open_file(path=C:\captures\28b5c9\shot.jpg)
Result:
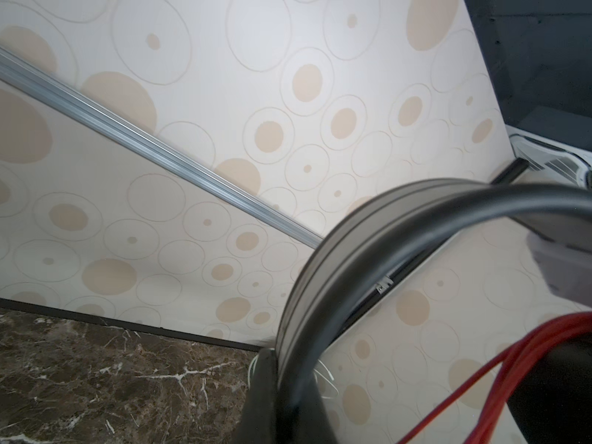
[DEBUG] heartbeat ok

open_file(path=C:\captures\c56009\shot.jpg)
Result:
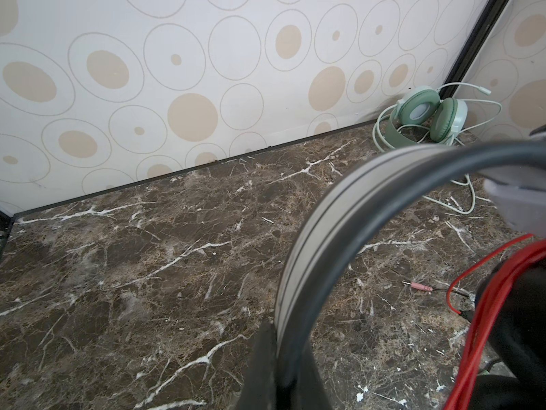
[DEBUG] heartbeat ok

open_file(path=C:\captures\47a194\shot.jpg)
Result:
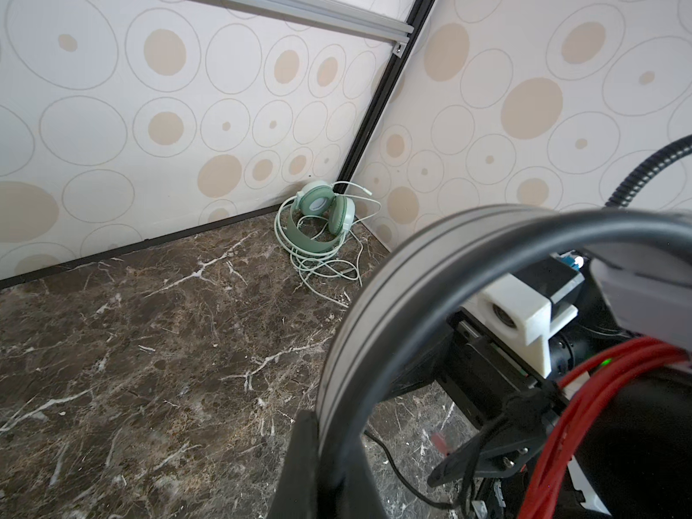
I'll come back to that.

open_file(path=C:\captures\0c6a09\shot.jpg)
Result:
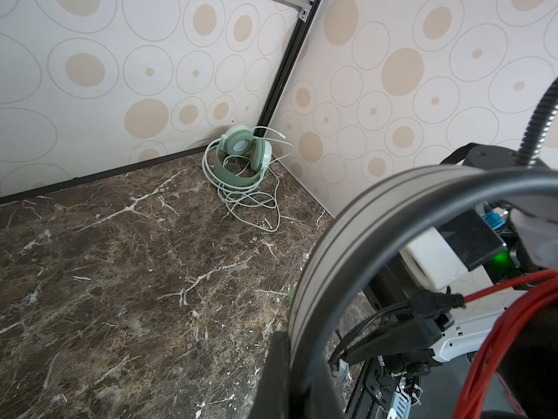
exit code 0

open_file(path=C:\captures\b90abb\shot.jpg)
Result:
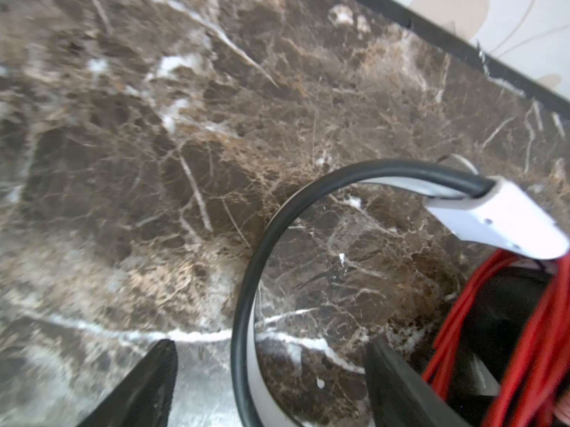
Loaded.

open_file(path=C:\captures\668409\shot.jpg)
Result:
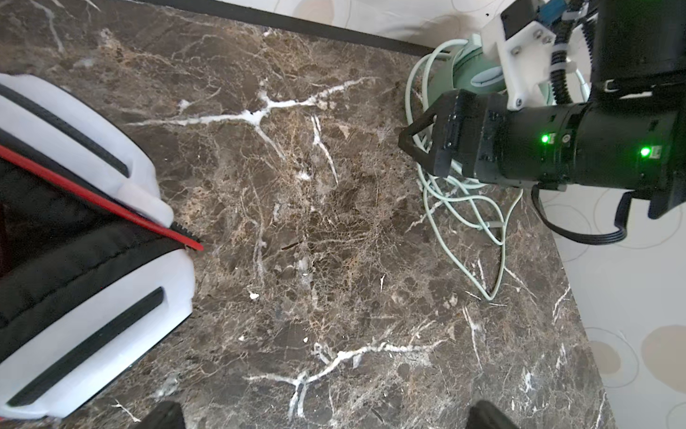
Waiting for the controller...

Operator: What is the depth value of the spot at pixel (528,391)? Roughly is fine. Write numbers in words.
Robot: forty-one centimetres
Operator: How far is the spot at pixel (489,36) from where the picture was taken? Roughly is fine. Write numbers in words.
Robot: thirty centimetres
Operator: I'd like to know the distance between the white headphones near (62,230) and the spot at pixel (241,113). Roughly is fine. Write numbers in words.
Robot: nineteen centimetres
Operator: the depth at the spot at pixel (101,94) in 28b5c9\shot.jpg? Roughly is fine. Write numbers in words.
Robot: thirty-six centimetres
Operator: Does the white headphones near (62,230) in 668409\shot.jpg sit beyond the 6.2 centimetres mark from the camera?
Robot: yes
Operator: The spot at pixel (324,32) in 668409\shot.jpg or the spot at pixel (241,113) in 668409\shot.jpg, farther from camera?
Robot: the spot at pixel (324,32) in 668409\shot.jpg
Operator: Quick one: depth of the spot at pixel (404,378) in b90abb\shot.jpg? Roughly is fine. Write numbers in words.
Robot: seven centimetres
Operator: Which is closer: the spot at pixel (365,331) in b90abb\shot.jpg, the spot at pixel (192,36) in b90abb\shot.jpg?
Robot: the spot at pixel (192,36) in b90abb\shot.jpg
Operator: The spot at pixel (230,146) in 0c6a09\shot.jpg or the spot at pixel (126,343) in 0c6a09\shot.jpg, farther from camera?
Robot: the spot at pixel (230,146) in 0c6a09\shot.jpg
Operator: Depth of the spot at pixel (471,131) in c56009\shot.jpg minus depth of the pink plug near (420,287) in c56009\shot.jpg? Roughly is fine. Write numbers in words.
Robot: thirty centimetres
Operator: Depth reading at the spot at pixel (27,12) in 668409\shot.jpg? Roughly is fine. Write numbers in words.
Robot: twenty-one centimetres
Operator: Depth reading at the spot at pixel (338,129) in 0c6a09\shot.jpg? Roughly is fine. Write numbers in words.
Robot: seventy-six centimetres
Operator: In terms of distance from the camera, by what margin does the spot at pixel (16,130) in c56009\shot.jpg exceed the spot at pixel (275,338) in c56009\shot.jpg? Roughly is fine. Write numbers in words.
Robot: thirty-four centimetres
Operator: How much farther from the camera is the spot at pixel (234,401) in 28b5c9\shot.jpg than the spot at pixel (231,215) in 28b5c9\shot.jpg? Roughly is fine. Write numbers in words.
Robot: eight centimetres
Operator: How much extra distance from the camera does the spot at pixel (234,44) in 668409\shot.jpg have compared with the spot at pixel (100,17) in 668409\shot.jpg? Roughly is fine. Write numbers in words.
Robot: six centimetres
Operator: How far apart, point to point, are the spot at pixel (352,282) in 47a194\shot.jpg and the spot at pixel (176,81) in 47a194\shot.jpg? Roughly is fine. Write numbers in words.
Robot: fifty-one centimetres
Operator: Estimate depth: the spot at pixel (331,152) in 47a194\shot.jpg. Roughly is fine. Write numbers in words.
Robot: eighty-four centimetres
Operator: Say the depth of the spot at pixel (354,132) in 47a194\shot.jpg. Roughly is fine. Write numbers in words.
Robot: eighty-five centimetres
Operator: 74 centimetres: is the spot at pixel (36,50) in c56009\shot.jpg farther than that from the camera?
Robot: no
